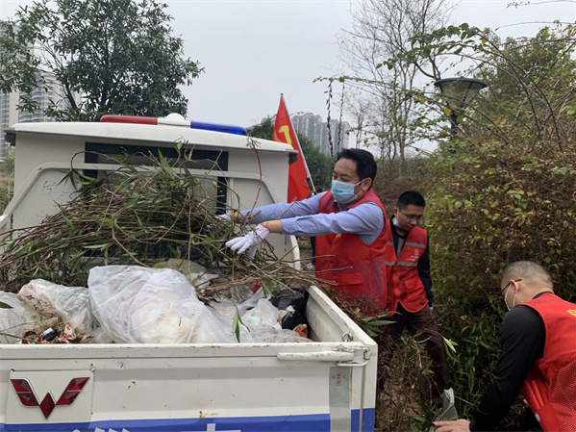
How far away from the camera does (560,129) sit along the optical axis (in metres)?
3.18

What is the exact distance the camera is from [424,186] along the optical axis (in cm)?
403

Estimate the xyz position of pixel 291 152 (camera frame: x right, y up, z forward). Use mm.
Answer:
(29, 482, 3213)

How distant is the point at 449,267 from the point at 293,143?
253 centimetres

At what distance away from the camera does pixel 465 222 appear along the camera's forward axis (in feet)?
10.9

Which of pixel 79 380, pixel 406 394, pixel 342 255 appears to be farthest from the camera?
pixel 342 255

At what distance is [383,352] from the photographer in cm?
247

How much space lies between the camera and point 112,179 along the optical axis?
9.49 feet

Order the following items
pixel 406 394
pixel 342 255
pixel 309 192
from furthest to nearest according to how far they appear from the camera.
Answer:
pixel 309 192, pixel 342 255, pixel 406 394

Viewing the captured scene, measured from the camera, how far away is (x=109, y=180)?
113 inches

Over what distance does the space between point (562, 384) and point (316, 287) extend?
1207 mm

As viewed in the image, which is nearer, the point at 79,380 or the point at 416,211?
the point at 79,380

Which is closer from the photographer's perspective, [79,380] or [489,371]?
[79,380]

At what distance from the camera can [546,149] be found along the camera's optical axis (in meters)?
3.05

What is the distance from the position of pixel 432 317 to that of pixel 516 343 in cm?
154

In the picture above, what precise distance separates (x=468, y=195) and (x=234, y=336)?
7.57 feet

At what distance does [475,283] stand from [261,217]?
1822 millimetres

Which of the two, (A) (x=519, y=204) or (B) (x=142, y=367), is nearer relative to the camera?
(B) (x=142, y=367)

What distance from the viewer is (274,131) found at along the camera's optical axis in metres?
5.51

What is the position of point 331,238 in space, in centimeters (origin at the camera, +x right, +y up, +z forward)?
(30, -15, 293)

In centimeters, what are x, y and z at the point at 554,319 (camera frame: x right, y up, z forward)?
(111, -43, 177)

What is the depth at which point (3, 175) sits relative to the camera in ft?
39.5

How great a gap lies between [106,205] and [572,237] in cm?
309
